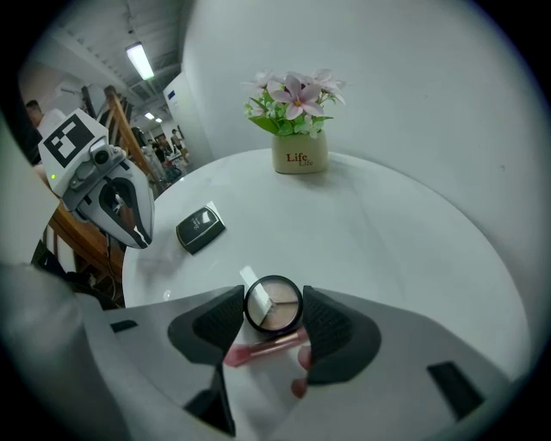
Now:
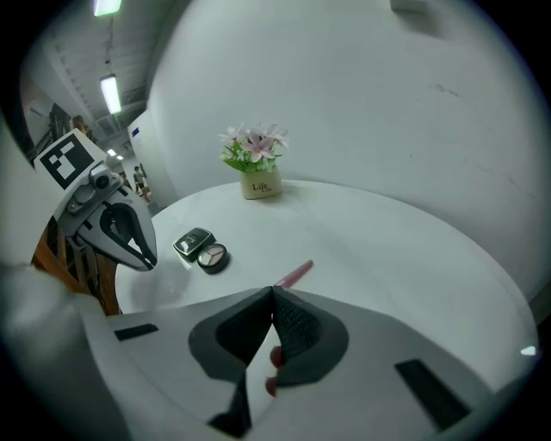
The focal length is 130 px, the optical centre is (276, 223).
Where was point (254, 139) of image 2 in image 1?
[293, 86]
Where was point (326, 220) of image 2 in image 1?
[385, 229]
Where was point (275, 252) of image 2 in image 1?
[299, 271]
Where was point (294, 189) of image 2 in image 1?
[343, 168]
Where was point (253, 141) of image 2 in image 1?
[291, 90]
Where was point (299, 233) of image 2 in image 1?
[341, 245]
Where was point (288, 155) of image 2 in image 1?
[341, 120]
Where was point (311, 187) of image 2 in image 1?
[366, 169]
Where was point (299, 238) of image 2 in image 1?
[340, 253]
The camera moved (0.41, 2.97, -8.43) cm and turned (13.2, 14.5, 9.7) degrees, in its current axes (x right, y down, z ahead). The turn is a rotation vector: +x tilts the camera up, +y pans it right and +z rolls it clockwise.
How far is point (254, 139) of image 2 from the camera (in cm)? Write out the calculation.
Match in image 1: (293, 86)
Lens distortion: too large to triangulate
Depth ≈ 24.9 cm
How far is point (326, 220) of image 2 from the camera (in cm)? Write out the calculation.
Match in image 1: (385, 229)
Lens distortion: too large to triangulate
Depth ≈ 25.4 cm
